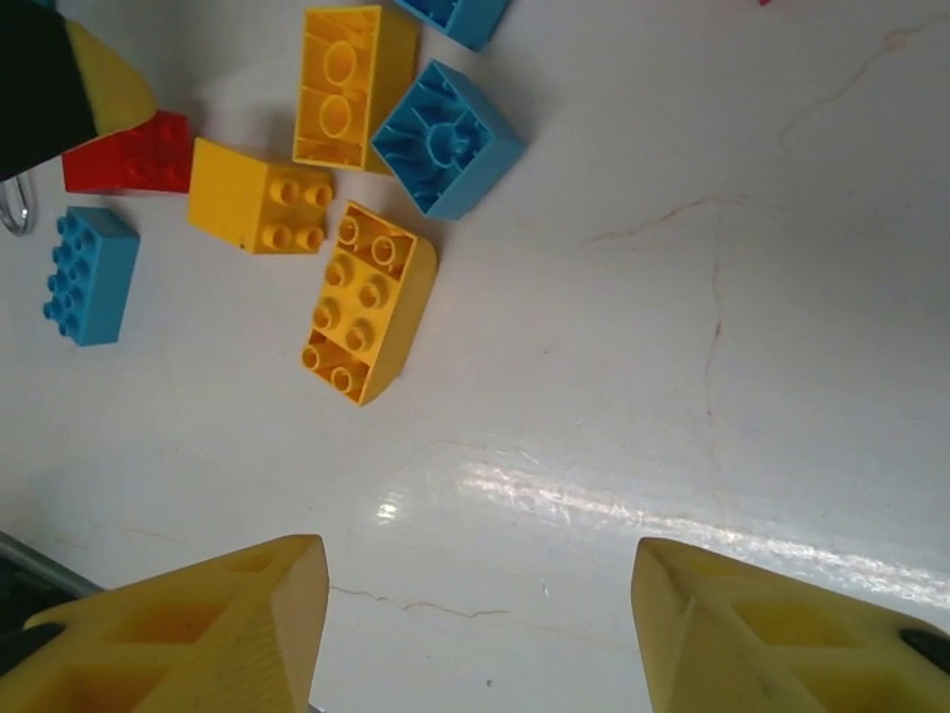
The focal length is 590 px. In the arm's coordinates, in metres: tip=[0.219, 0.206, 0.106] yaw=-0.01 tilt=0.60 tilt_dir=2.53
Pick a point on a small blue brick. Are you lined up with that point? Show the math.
Small blue brick: pixel (97, 253)
Going straight down, the gripper lands at: (634, 430)
Error right in the picture: about -0.251 m
Error up in the picture: about 0.055 m
Picture right, in the arm's axes = (cos(yaw), sin(yaw)) = (cos(-0.01), sin(-0.01)) = (1.000, -0.010)
Picture up, in the arm's axes = (-sin(yaw), cos(yaw)) = (0.010, 1.000)
Move = error right * picture right + error up * picture up = -0.251 * (1.000, -0.010) + 0.055 * (0.010, 1.000) = (-0.250, 0.058) m
New position = tip + move = (0.219, 0.206) + (-0.250, 0.058) = (-0.031, 0.264) m
Length of the move = sqrt((-0.250)^2 + 0.058^2) = 0.257 m
Lined up (within 0.02 m)? 0.257 >= 0.02, so no
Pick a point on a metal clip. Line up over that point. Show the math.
Metal clip: pixel (21, 214)
Going straight down, the gripper lands at: (634, 430)
Error right in the picture: about -0.360 m
Error up in the picture: about 0.079 m
Picture right, in the arm's axes = (cos(yaw), sin(yaw)) = (cos(-0.01), sin(-0.01)) = (1.000, -0.010)
Picture up, in the arm's axes = (-sin(yaw), cos(yaw)) = (0.010, 1.000)
Move = error right * picture right + error up * picture up = -0.360 * (1.000, -0.010) + 0.079 * (0.010, 1.000) = (-0.359, 0.083) m
New position = tip + move = (0.219, 0.206) + (-0.359, 0.083) = (-0.140, 0.289) m
Length of the move = sqrt((-0.359)^2 + 0.083^2) = 0.368 m
Lined up already (within 0.02 m)? 0.368 >= 0.02, so no
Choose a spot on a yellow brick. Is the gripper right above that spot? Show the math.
Yellow brick: pixel (264, 207)
Going straight down, the gripper lands at: (634, 430)
Error right in the picture: about -0.121 m
Error up in the picture: about 0.069 m
Picture right, in the arm's axes = (cos(yaw), sin(yaw)) = (cos(-0.01), sin(-0.01)) = (1.000, -0.010)
Picture up, in the arm's axes = (-sin(yaw), cos(yaw)) = (0.010, 1.000)
Move = error right * picture right + error up * picture up = -0.121 * (1.000, -0.010) + 0.069 * (0.010, 1.000) = (-0.120, 0.070) m
New position = tip + move = (0.219, 0.206) + (-0.120, 0.070) = (0.099, 0.276) m
Length of the move = sqrt((-0.120)^2 + 0.070^2) = 0.139 m
Lined up (within 0.02 m)? 0.139 >= 0.02, so no
